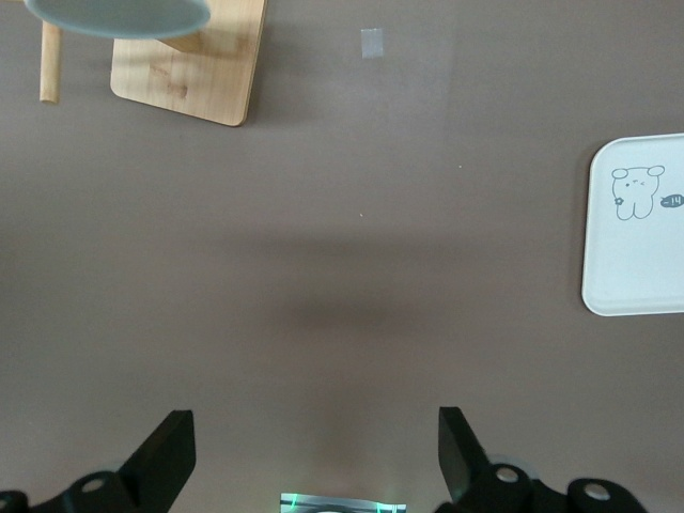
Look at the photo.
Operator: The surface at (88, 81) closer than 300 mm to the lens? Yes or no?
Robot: No.
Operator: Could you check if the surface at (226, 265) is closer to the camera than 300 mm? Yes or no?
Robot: No.
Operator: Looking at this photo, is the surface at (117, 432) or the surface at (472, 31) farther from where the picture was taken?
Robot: surface at (117, 432)
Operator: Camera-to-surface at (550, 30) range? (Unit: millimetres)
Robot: 452
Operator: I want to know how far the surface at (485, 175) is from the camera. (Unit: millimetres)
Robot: 495
